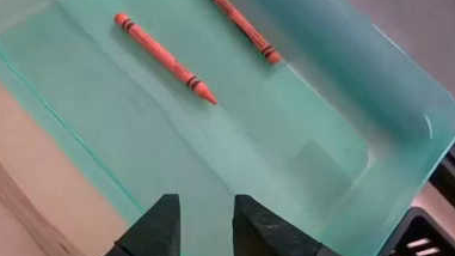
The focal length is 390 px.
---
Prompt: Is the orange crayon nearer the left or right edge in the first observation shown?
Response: left

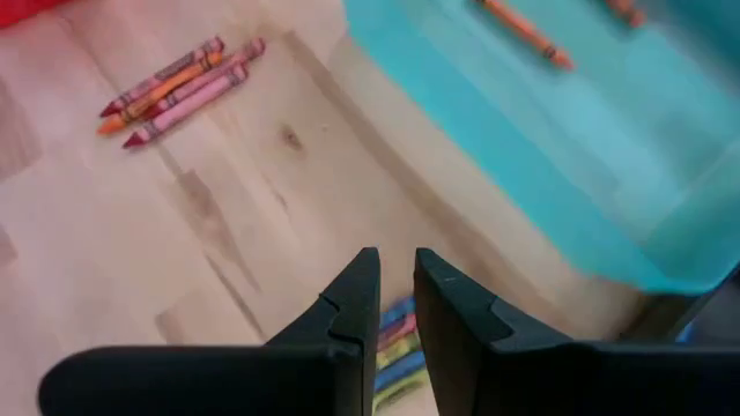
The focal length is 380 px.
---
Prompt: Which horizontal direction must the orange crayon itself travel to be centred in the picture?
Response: right

